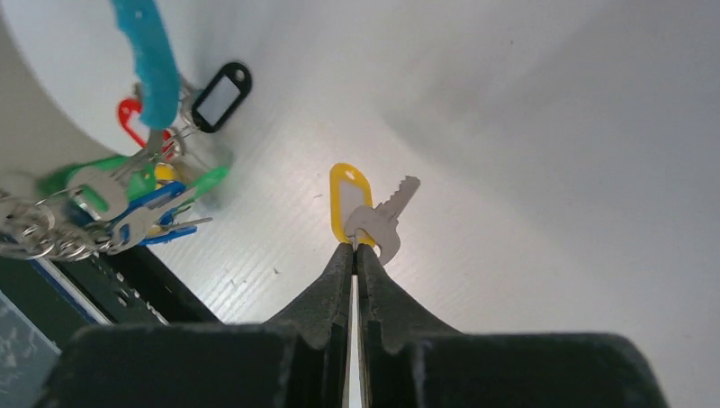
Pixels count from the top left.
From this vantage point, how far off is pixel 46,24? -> About 251 mm from the camera.
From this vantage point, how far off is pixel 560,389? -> About 31 mm from the camera.
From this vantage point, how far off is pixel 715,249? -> About 185 mm from the camera.
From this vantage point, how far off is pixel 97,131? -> About 266 mm from the camera.
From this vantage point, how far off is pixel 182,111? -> About 239 mm from the camera.
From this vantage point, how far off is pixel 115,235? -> About 185 mm from the camera.
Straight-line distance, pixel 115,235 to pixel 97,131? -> I get 122 mm.
